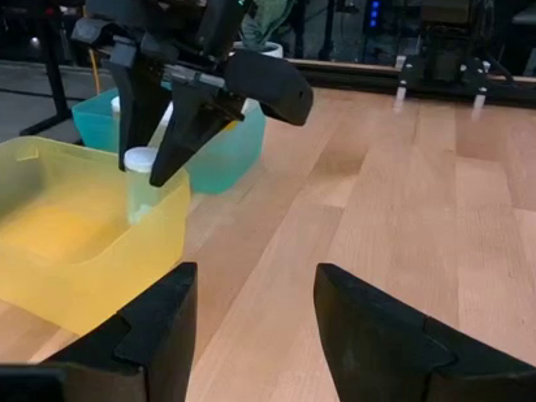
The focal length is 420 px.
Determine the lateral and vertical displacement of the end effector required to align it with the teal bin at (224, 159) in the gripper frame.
6 millimetres left; 31 millimetres down
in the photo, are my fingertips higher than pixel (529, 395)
yes
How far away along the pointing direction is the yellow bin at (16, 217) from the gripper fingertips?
264 millimetres
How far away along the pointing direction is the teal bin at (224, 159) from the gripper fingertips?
290 millimetres
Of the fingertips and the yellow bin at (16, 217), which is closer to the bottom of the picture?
the fingertips
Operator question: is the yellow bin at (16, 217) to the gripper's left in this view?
yes
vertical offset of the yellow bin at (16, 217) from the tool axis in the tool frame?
80 millimetres down
